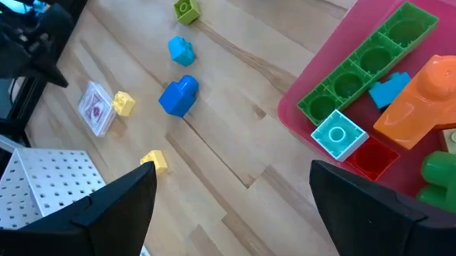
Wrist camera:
**Question:** I need the long green block at <412, 22> at the blue block at <177, 99>. Do I move it left or right in the picture?
**Answer:** left

**Question:** If the fingertips moved straight toward the teal block at <339, 135> and could travel 70 millimeters, would they reach it?
**Answer:** No.

**Question:** The orange plastic block at <432, 95> is the target. Which way does the teal block at <339, 135> have to move in the image to reach it, right or left?
**Answer:** right

**Question:** Seen from the camera, does the blue block at <177, 99> have to move closer or farther to get over to the teal block at <339, 135>?
**Answer:** closer

**Question:** To be at the pink tray at <375, 6>, must the orange plastic block at <432, 95> go farther from the camera or closer to it?
**Answer:** farther

**Question:** In the camera image, which side of the gripper is the pink tray at <375, 6> on: left or right?
**Answer:** right

**Question:** The long green block at <412, 22> stays put while the blue block at <177, 99> is moved to it. Is that move closer to the camera or farther from the camera?
**Answer:** closer

**Question:** Down or up: in the picture, where is the long green block at <412, 22> compared with the orange plastic block at <432, 95>?
**Answer:** up

